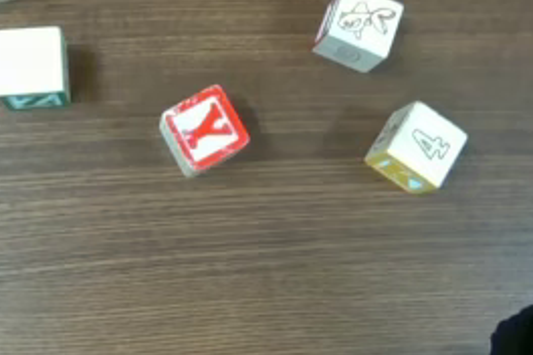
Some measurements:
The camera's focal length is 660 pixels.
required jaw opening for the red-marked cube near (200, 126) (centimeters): 3.2
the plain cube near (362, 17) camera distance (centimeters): 31.1
